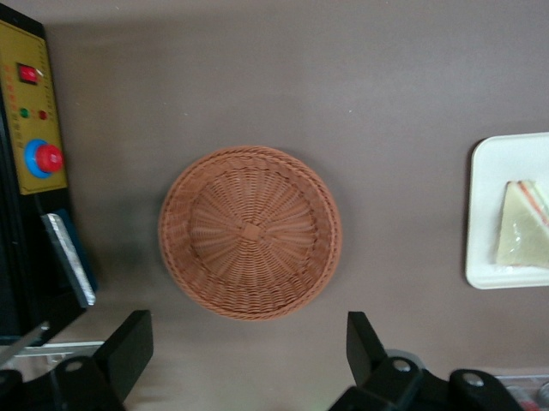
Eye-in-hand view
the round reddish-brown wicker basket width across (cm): 28.8
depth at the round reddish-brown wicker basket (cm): 56.6
